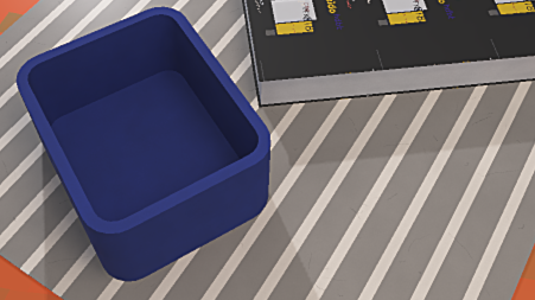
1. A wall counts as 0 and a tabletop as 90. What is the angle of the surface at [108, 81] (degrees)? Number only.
0
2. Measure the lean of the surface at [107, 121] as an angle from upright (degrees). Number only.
90
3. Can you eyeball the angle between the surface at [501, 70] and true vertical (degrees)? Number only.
0
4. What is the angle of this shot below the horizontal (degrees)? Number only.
58
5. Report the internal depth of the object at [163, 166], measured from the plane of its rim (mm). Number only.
63
